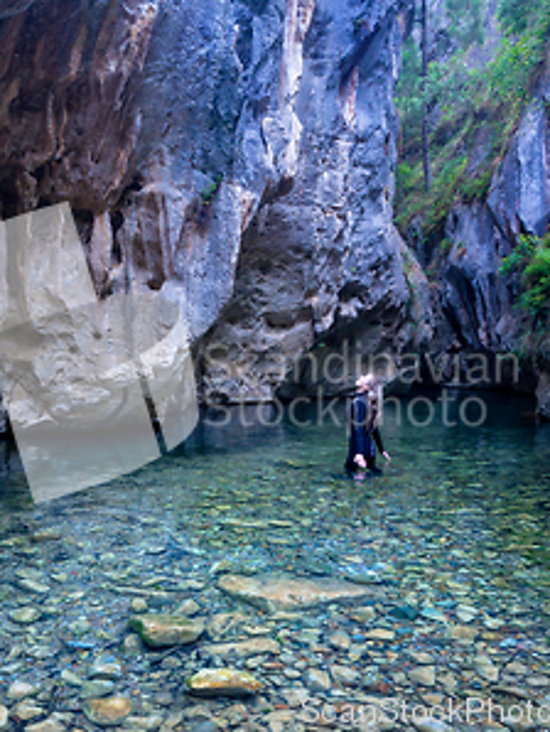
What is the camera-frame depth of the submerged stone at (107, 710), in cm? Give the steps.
Opposite edges: (83, 712), (132, 705)
Physical span across the line of sight ≈ 25.3 cm
Span in the image = √((132 − 83)² + (712 − 705)²) = 49 px
Focal length ≈ 600 px
Distance = focal length × physical span ÷ span in the image = 600 × 25.3 ÷ 49 = 309.8 cm
